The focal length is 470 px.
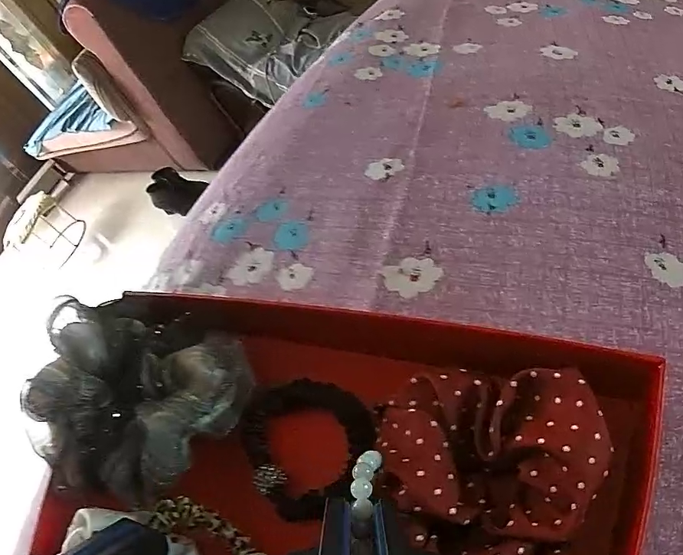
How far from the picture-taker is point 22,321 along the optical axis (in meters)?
1.955

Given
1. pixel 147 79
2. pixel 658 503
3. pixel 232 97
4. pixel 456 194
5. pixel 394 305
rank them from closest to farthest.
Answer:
pixel 658 503 < pixel 394 305 < pixel 456 194 < pixel 147 79 < pixel 232 97

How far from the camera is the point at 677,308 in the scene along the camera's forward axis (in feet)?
0.513

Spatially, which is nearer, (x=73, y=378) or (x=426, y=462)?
(x=426, y=462)

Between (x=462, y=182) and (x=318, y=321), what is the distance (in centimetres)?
11.3

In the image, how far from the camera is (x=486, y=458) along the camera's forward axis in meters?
0.126

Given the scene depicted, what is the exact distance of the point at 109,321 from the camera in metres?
0.183

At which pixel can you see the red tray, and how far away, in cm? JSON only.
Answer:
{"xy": [645, 474], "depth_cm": 10.2}

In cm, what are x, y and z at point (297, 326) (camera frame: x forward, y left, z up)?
(18.3, 1.7, -1.9)

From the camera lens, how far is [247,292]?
24.1cm

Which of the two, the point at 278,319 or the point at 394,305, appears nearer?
the point at 278,319

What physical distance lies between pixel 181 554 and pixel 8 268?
3.020m

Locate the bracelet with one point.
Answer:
(361,497)

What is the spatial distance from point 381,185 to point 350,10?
1.309 m

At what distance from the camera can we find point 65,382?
167 millimetres

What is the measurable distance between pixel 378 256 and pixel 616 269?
109 mm

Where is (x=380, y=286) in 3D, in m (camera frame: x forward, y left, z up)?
(0.214, -0.017, -0.004)

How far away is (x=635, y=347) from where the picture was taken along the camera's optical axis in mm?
154

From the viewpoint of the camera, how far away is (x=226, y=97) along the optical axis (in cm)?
156.8
